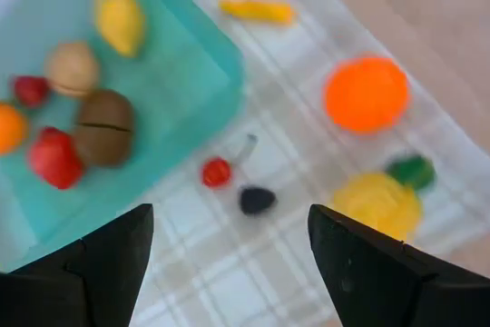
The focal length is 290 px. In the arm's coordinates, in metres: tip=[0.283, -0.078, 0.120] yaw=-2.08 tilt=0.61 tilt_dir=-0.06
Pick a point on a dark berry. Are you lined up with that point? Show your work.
Dark berry: pixel (258, 200)
Spot straight below the gripper: (267, 221)
Offset right in the picture ≈ -0.005 m
Offset up in the picture ≈ 0.015 m
Picture right, in the arm's axes = (cos(yaw), sin(yaw)) = (cos(-2.08), sin(-2.08)) = (-0.487, -0.873)
Picture up, in the arm's axes = (-sin(yaw), cos(yaw)) = (0.873, -0.487)
Move = offset right × picture right + offset up × picture up = -0.005 × (-0.487, -0.873) + 0.015 × (0.873, -0.487) = (0.016, -0.003) m
Goal = tip + move = (0.283, -0.078) + (0.016, -0.003) = (0.299, -0.081) m
Length of the move = √(0.016² + (-0.003)²) = 0.016 m
Lined up (within 0.02 m)? 0.016 < 0.02, so yes
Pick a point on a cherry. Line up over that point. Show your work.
Cherry: pixel (217, 171)
Spot straight below the gripper: (267, 221)
Offset right in the picture ≈ -0.035 m
Offset up in the picture ≈ 0.038 m
Picture right, in the arm's axes = (cos(yaw), sin(yaw)) = (cos(-2.08), sin(-2.08)) = (-0.487, -0.873)
Picture up, in the arm's axes = (-sin(yaw), cos(yaw)) = (0.873, -0.487)
Move = offset right × picture right + offset up × picture up = -0.035 × (-0.487, -0.873) + 0.038 × (0.873, -0.487) = (0.050, 0.012) m
Goal = tip + move = (0.283, -0.078) + (0.050, 0.012) = (0.333, -0.066) m
Length of the move = √(0.050² + 0.012²) = 0.051 m
Lined up to begin with (within 0.02 m)? 0.051 ≥ 0.02, so no
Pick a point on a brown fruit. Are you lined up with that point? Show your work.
Brown fruit: pixel (104, 126)
Spot straight below the gripper: (267, 221)
Offset right in the picture ≈ -0.116 m
Offset up in the picture ≈ 0.072 m
Picture right, in the arm's axes = (cos(yaw), sin(yaw)) = (cos(-2.08), sin(-2.08)) = (-0.487, -0.873)
Picture up, in the arm's axes = (-sin(yaw), cos(yaw)) = (0.873, -0.487)
Move = offset right × picture right + offset up × picture up = -0.116 × (-0.487, -0.873) + 0.072 × (0.873, -0.487) = (0.119, 0.066) m
Goal = tip + move = (0.283, -0.078) + (0.119, 0.066) = (0.402, -0.012) m
Length of the move = √(0.119² + 0.066²) = 0.136 m
Lined up (within 0.02 m)? 0.136 ≥ 0.02, so no
